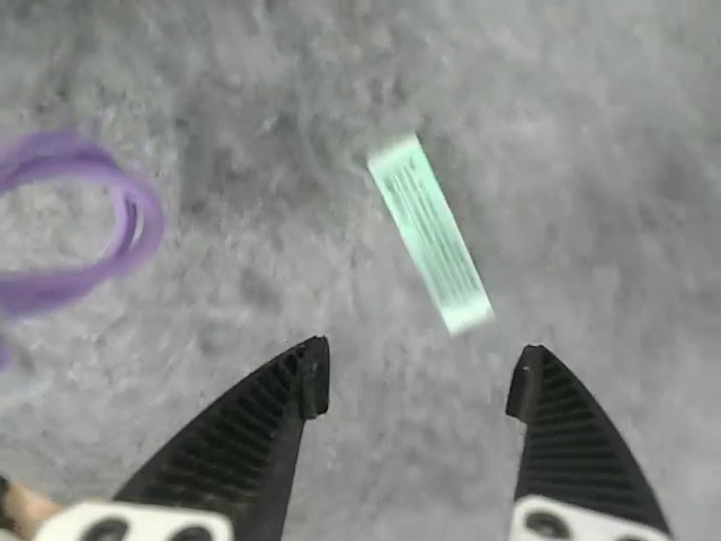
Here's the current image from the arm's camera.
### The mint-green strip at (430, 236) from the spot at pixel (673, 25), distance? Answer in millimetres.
roughly 89 mm

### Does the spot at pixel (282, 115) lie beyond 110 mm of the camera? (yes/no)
yes

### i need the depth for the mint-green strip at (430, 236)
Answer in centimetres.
It's roughly 16.5 cm from the lens.

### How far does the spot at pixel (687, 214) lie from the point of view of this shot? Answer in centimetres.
The spot at pixel (687, 214) sits about 16.0 cm away.

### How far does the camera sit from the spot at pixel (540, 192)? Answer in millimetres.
159 mm from the camera.

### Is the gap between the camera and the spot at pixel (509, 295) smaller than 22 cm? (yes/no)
yes

